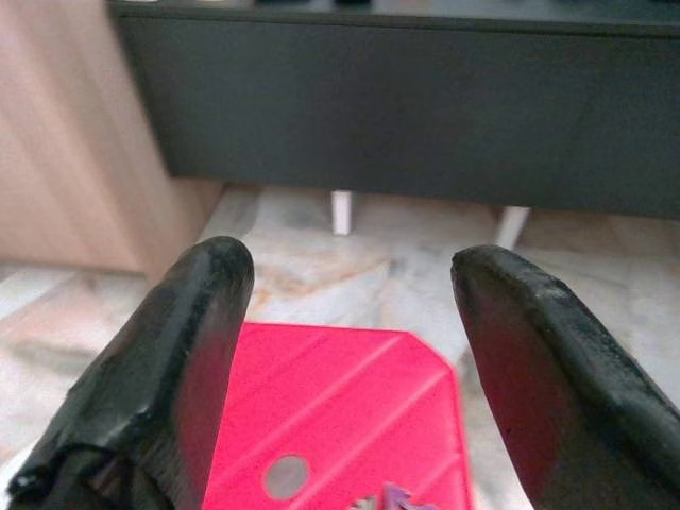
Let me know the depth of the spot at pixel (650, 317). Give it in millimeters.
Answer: 918
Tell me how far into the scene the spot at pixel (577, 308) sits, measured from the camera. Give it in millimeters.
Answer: 67
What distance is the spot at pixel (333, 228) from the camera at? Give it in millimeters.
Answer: 1124
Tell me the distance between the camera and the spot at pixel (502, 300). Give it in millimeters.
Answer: 80
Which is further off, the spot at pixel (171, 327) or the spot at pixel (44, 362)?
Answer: spot at pixel (44, 362)
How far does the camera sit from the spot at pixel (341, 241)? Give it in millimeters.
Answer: 1093
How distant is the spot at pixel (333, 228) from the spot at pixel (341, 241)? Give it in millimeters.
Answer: 51
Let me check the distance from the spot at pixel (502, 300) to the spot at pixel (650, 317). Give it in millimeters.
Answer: 1065
